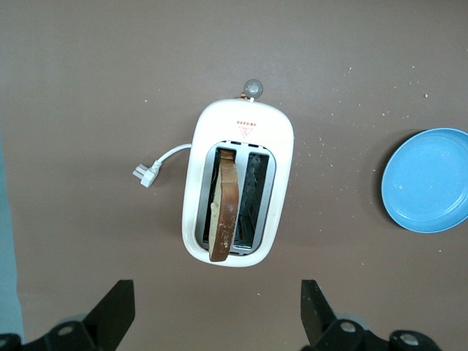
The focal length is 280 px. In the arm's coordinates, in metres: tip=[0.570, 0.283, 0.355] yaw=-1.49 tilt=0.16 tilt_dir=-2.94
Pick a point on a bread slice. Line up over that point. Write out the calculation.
Bread slice: at (224, 205)
Spot straight below the gripper: (223, 209)
Error right in the image: about 0.001 m
Error up in the image: about 0.005 m
Image right, in the arm's axes = (cos(yaw), sin(yaw)) = (cos(-1.49), sin(-1.49)) = (0.081, -0.997)
Image up, in the arm's axes = (-sin(yaw), cos(yaw)) = (0.997, 0.081)
Move = error right * image right + error up * image up = 0.001 * (0.081, -0.997) + 0.005 * (0.997, 0.081) = (0.005, -0.001) m
Target = tip + move = (0.570, 0.283) + (0.005, -0.001) = (0.575, 0.282) m
Length of the move = sqrt(0.005^2 + (-0.001)^2) = 0.005 m
Lined up already (within 0.02 m)? 0.005 < 0.02, so yes
